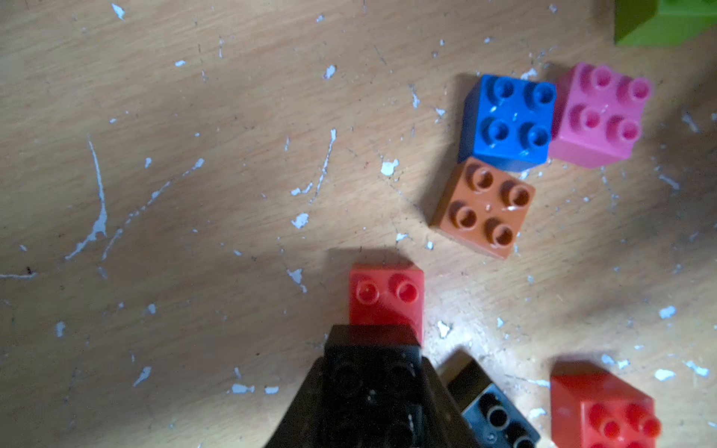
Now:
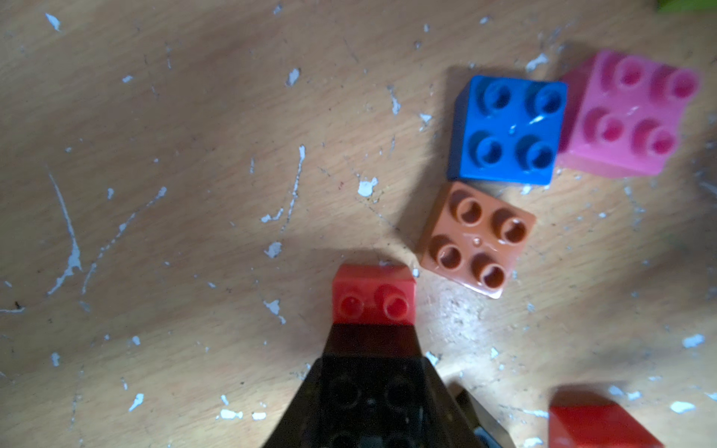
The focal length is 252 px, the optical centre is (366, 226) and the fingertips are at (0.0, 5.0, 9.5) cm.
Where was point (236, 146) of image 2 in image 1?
[273, 126]
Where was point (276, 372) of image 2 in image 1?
[293, 342]
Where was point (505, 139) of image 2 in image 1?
[510, 123]
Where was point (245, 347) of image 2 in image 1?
[264, 316]
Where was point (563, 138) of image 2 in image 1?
[554, 127]
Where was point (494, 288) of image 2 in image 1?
[506, 246]
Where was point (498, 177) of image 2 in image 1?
[505, 154]
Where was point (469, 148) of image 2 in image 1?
[481, 129]
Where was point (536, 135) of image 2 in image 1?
[533, 122]
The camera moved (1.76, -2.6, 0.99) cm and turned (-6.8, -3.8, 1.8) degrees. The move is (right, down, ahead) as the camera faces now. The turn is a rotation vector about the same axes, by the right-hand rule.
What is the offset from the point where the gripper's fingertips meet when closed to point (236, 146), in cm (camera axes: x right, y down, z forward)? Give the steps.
Same point in image 1: (273, 126)
Lens distortion: small
Without the rotation = (273, 126) rotated by (6.8, 3.8, -1.8) degrees = (283, 95)
Parallax in y = 95 - 146 = -51 px
Pixels from centre = 95 - 226 = -131 px
Depth = (focal length * move down - pixels from centre * move ahead) / parallax = (252 * (-2.6) - (-131) * 0.99) / (-51) = (-655.2 - (-129.69)) / (-51) = -525.51 / (-51) = 10.3 cm
Right of the camera ≈ -5.4 cm
Down from the camera ≈ -3.1 cm
From the fingertips = (right, down, depth) - fingertips = (-5.4, -3.1, 10.3) - (0.0, 5.0, 9.5) = (-5.4, -8.1, 0.8) cm
Between the fingers? no
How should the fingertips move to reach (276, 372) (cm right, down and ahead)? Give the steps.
Same point in image 1: (293, 342)
Lens distortion: small
Without the rotation = (293, 342) rotated by (6.8, 3.8, -1.8) degrees = (317, 308)
Parallax in y = 308 - 372 = -64 px
Pixels from centre = 308 - 226 = 82 px
Depth = (focal length * move down - pixels from centre * move ahead) / parallax = (252 * (-2.6) - 82 * 0.99) / (-64) = (-655.2 - 81.18) / (-64) = -736.38 / (-64) = 11.5 cm
Right of the camera ≈ -4.1 cm
Down from the camera ≈ 6.3 cm
From the fingertips = (right, down, depth) - fingertips = (-4.1, 6.3, 11.5) - (0.0, 5.0, 9.5) = (-4.1, 1.3, 2.0) cm
Between the fingers? no
